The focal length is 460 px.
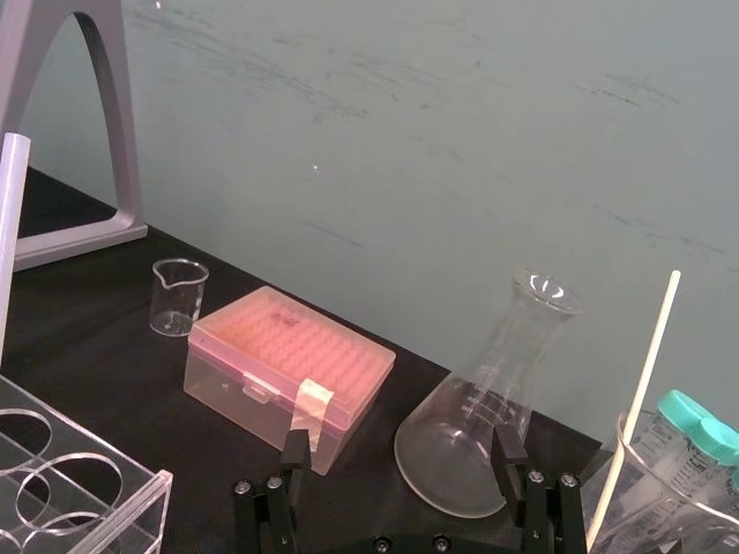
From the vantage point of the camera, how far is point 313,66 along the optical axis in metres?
0.64

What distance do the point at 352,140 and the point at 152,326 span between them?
1.358 ft

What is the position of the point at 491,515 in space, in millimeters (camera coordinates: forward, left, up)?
(291, -75, -149)

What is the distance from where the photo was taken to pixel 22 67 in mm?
294

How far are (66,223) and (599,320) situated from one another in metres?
0.64

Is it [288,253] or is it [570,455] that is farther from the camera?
[288,253]

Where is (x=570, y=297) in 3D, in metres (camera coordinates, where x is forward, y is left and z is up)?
(0.258, -0.112, -0.007)

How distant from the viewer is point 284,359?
28.5 centimetres

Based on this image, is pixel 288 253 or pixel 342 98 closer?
pixel 342 98

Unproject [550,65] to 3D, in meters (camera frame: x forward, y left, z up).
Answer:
(0.543, -0.212, 0.264)

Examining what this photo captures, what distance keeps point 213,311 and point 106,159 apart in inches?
23.29

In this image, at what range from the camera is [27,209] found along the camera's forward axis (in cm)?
43.8

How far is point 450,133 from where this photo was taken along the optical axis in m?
0.61

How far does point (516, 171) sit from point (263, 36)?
15.98 inches

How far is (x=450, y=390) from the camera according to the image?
0.914 feet

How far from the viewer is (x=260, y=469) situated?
0.883ft

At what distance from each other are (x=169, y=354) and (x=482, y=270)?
1.473 ft

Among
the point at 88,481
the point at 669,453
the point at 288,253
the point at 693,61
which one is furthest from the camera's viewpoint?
the point at 288,253

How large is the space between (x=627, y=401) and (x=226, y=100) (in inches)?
29.13

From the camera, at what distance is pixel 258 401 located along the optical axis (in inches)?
10.50

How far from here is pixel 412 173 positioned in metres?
0.64

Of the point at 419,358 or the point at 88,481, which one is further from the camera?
the point at 419,358

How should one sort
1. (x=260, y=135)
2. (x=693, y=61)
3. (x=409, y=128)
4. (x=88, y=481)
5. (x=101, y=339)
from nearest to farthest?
(x=88, y=481)
(x=101, y=339)
(x=693, y=61)
(x=409, y=128)
(x=260, y=135)
